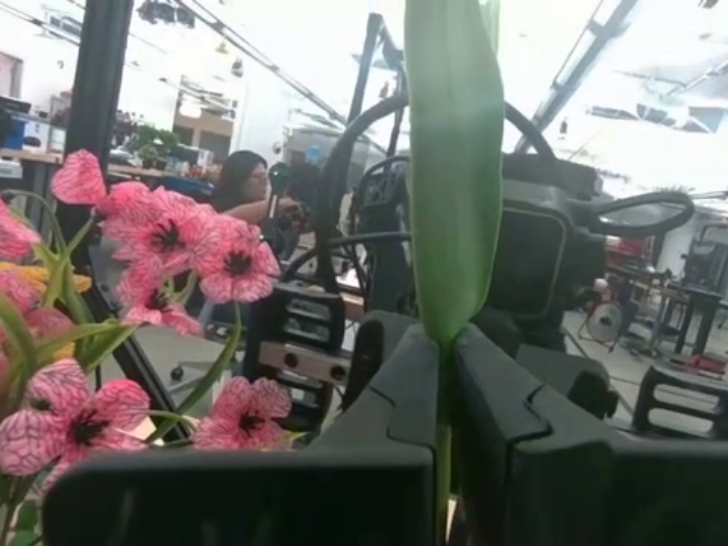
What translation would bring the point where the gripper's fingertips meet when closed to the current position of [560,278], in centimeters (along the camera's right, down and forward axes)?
(6.1, -1.6, 8.2)

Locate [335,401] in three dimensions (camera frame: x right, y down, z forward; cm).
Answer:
(-1.1, 5.3, 20.5)

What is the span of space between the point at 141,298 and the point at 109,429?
4.7 centimetres

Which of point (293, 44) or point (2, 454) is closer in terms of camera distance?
point (2, 454)

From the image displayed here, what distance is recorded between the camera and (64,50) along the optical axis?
161.58 inches

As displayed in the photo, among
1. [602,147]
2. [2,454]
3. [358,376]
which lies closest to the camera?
[2,454]

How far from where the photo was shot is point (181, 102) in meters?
4.364

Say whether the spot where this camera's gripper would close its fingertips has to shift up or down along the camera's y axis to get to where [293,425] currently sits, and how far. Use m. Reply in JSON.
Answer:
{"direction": "down", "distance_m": 0.043}

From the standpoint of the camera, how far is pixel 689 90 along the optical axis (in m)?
4.196

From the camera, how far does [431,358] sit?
0.286 feet

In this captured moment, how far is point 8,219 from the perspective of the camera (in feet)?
0.529

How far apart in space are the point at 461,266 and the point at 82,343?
16.0 centimetres

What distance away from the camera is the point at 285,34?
4.183 m

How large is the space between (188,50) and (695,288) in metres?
5.127

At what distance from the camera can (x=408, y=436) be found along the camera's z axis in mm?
61

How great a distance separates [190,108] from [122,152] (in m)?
0.687

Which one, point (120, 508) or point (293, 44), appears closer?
point (120, 508)

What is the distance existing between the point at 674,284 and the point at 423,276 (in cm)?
544.9

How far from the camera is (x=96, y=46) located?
1.692ft

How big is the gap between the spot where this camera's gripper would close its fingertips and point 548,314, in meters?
0.104

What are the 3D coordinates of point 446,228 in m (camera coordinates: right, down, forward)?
(0.016, -0.009, 0.095)

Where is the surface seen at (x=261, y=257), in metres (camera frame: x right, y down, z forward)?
(-0.041, -0.007, 0.203)

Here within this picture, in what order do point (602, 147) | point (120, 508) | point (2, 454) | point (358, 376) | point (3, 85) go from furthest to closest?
1. point (602, 147)
2. point (3, 85)
3. point (358, 376)
4. point (2, 454)
5. point (120, 508)

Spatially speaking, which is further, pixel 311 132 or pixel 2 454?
pixel 311 132

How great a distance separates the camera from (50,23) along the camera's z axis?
4.047 metres

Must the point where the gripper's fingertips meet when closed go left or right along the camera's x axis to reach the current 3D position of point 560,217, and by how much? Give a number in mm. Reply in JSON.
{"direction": "right", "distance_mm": 58}

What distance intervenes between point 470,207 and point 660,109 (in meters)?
5.173
